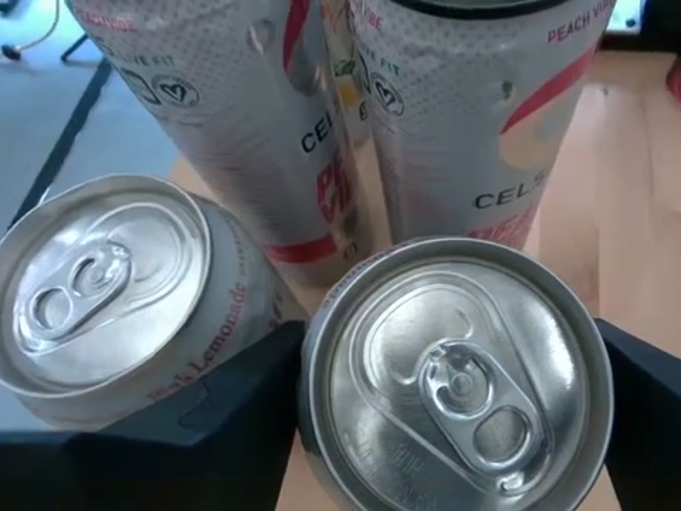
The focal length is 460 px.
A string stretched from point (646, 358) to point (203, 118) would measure 11.5 cm.
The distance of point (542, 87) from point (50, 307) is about 11.5 cm.
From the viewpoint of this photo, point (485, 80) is 8.6 cm away.
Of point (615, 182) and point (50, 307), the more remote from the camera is point (615, 182).
